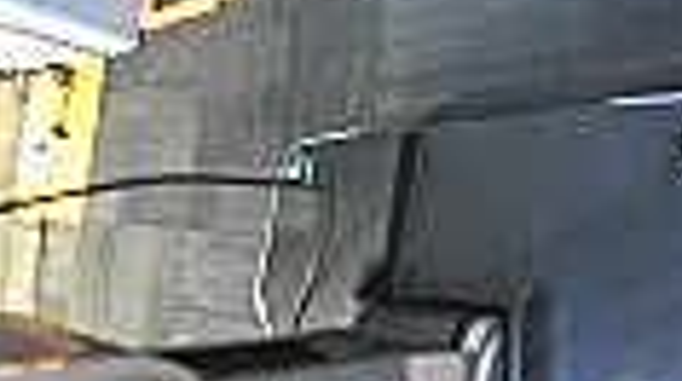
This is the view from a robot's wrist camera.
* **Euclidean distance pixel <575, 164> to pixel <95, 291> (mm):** 1555
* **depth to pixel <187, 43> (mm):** 1527
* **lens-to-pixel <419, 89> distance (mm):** 1023
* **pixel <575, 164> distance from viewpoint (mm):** 556
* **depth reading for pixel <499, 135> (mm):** 671
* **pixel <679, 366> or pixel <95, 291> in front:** pixel <679, 366>
